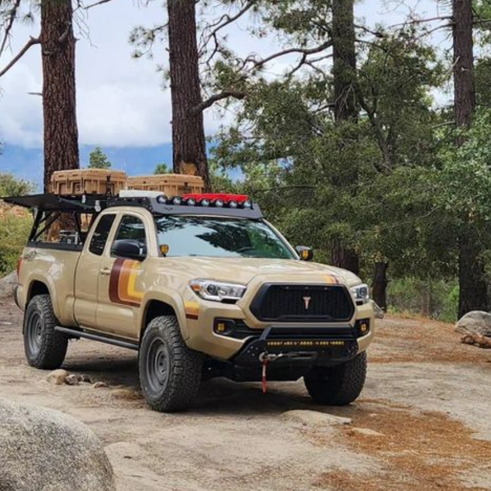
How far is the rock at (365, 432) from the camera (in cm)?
776.2
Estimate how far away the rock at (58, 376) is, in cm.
1001.6
